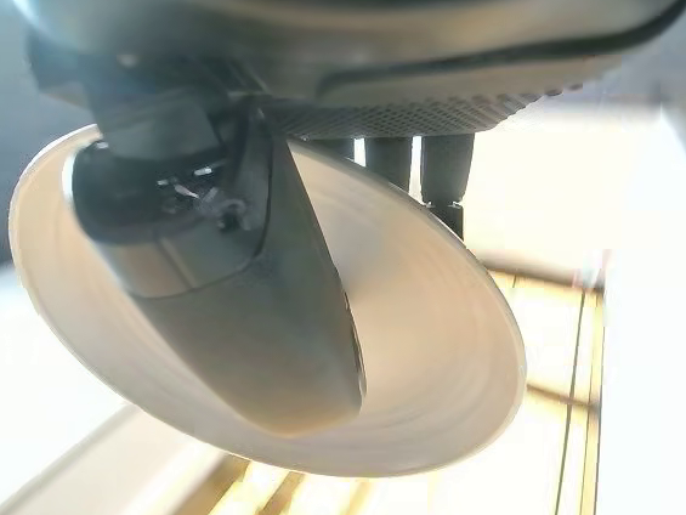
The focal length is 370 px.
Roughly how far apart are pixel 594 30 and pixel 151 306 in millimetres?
68

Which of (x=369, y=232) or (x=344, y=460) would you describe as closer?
(x=369, y=232)

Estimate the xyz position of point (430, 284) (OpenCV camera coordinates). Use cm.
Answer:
(2.6, 0.8, 10.8)

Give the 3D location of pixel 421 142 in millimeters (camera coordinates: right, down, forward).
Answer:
(23, -33, 108)

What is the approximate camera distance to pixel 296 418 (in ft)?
0.223

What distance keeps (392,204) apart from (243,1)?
0.190 ft

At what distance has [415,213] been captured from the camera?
9.2 cm

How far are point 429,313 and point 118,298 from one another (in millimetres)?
119

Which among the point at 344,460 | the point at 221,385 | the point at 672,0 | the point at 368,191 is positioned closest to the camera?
the point at 672,0

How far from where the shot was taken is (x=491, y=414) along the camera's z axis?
12.8cm

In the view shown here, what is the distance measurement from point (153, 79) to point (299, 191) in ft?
0.074

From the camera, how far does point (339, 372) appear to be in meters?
0.069

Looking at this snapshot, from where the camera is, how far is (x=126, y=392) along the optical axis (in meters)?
0.175

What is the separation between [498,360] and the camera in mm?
116

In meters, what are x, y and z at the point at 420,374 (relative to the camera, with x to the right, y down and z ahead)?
(0.031, 0.046, 0.140)

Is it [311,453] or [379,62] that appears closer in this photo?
[379,62]

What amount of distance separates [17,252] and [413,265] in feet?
0.419

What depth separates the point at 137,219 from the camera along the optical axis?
45 millimetres

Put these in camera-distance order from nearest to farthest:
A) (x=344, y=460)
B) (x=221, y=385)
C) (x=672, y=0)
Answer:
(x=672, y=0) → (x=221, y=385) → (x=344, y=460)

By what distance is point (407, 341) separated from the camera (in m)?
0.133

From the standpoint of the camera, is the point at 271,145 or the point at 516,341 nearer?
the point at 271,145

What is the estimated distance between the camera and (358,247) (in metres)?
0.106
